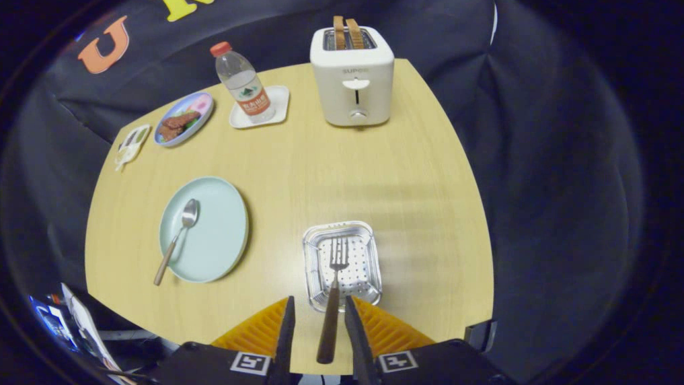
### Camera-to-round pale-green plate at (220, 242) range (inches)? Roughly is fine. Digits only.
13

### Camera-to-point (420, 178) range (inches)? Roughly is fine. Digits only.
14

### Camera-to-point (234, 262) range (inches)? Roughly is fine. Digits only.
11

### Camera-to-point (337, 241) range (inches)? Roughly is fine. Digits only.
12

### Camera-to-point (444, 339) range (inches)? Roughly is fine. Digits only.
9

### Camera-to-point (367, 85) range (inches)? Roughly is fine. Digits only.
11

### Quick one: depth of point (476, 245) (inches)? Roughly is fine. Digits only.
11

